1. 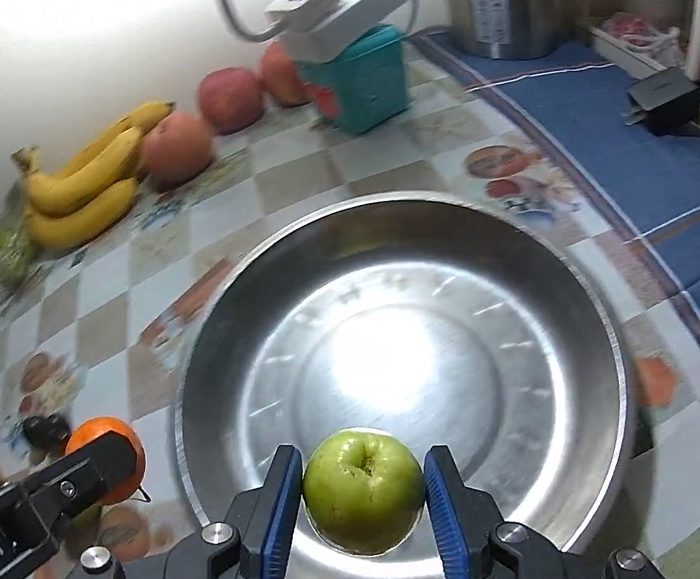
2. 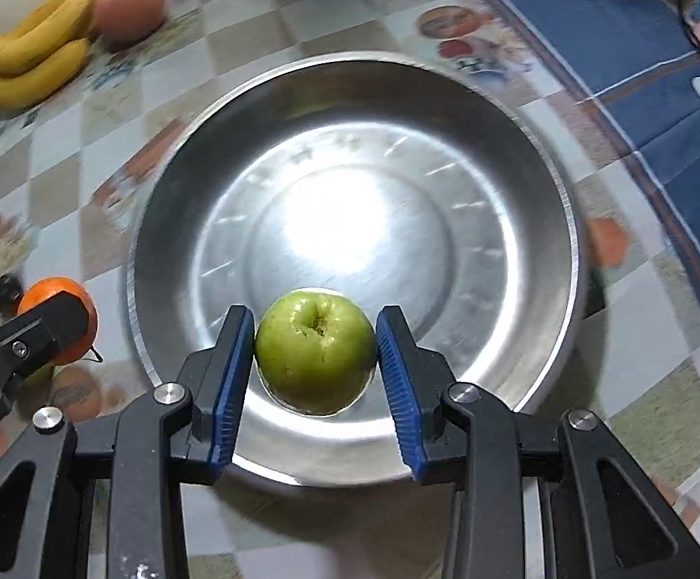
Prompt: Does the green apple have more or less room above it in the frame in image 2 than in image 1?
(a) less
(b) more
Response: a

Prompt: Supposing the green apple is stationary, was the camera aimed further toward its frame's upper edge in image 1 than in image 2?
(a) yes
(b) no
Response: a

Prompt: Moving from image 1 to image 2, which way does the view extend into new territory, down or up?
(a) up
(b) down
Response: b

